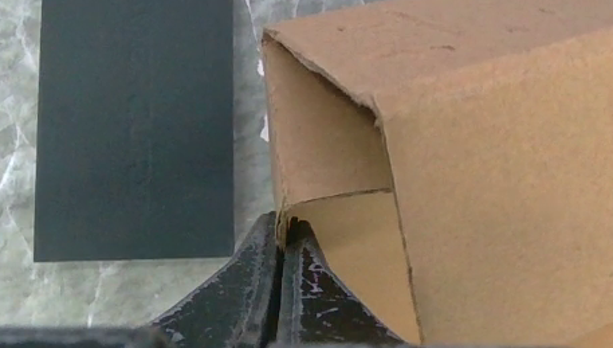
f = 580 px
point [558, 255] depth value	0.117 m.
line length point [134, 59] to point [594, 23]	0.240 m.
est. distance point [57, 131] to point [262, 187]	0.115 m.
